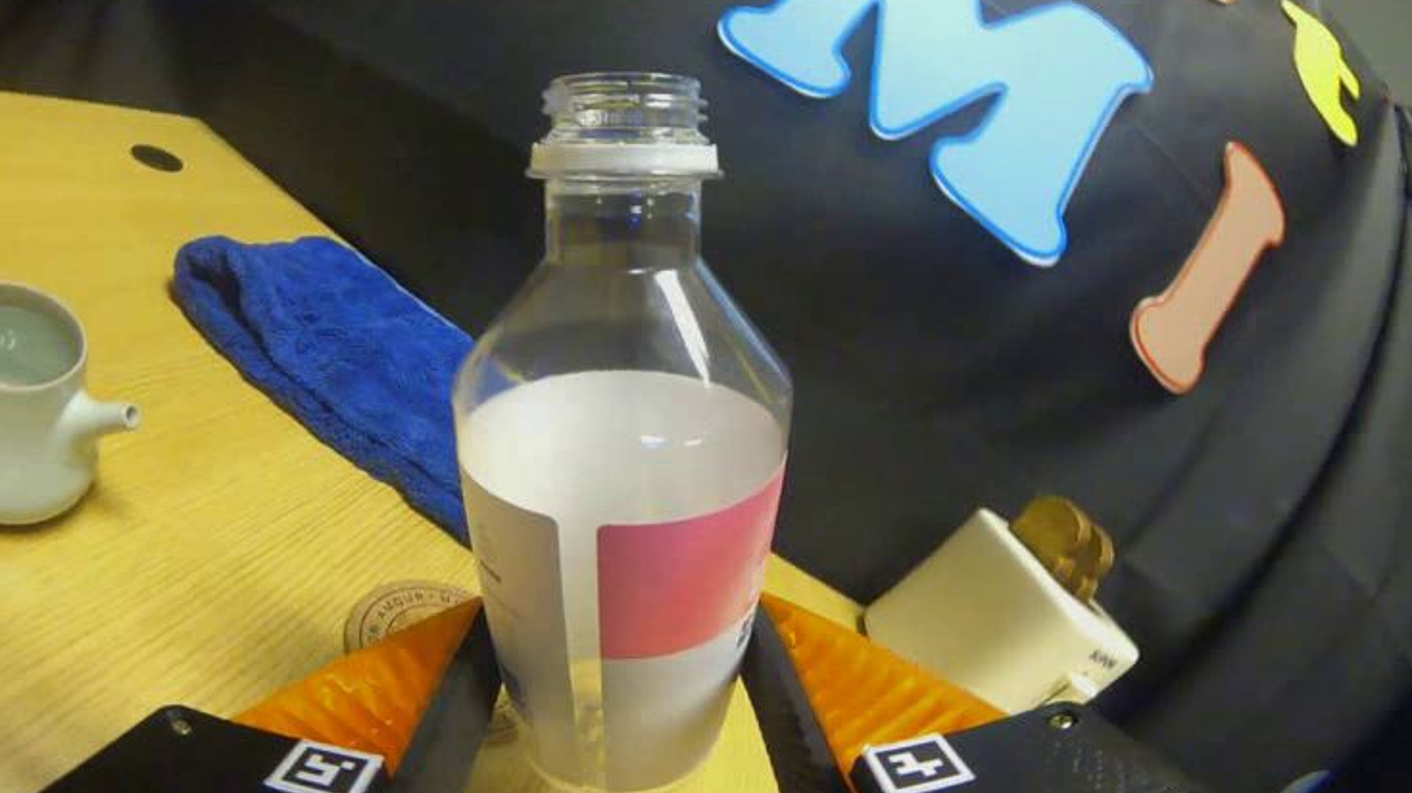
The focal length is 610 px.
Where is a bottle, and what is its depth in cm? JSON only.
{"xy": [623, 381], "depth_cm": 8.2}
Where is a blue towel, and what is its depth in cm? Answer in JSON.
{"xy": [333, 338], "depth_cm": 35.2}
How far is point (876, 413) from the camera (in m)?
0.45
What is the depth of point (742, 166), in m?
0.42
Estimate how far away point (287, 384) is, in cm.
30.8
